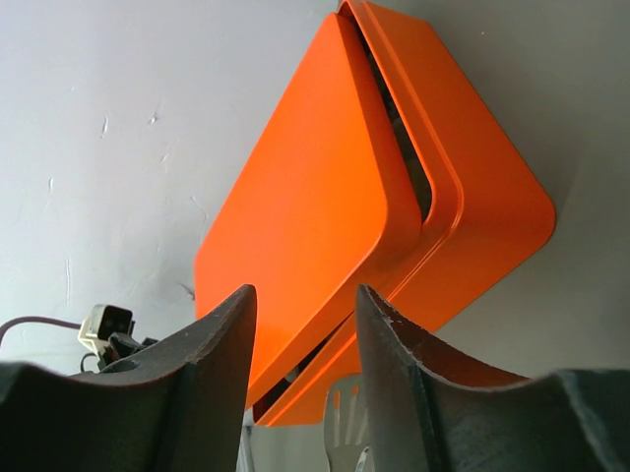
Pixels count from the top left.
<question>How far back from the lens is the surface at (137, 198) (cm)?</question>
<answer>52.8cm.</answer>
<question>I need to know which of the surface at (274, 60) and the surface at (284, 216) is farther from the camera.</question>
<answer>The surface at (274, 60).</answer>
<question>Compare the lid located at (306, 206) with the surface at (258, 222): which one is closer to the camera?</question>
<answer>The lid located at (306, 206).</answer>
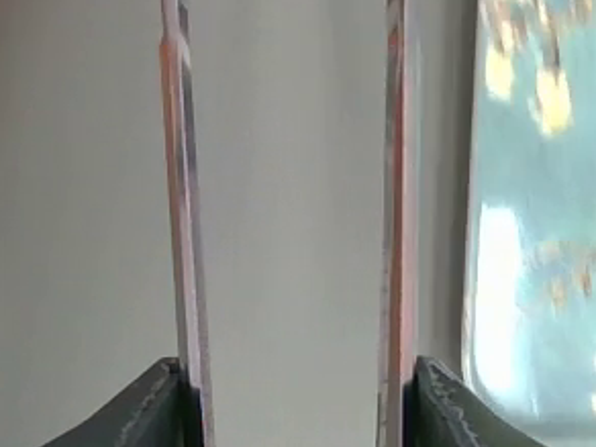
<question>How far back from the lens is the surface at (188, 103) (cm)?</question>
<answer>33.1cm.</answer>
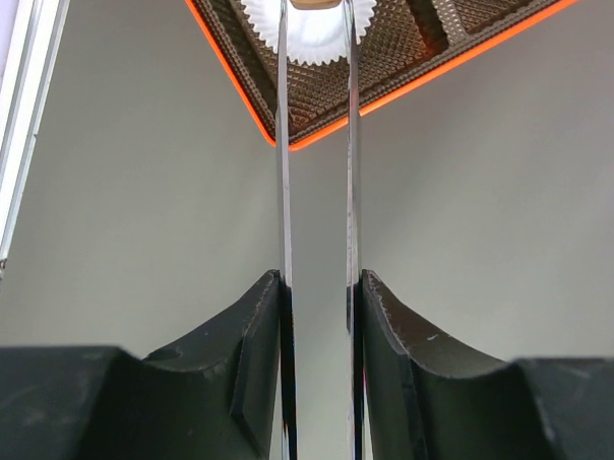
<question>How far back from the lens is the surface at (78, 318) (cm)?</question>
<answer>32.5cm.</answer>
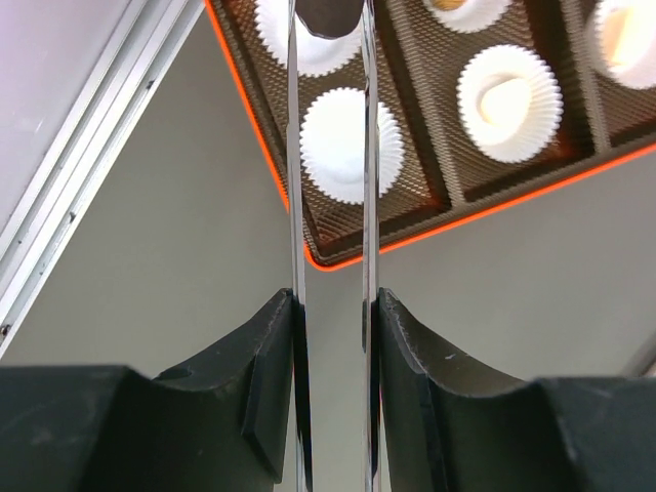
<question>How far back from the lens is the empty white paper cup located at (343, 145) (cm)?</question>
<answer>27.1cm.</answer>
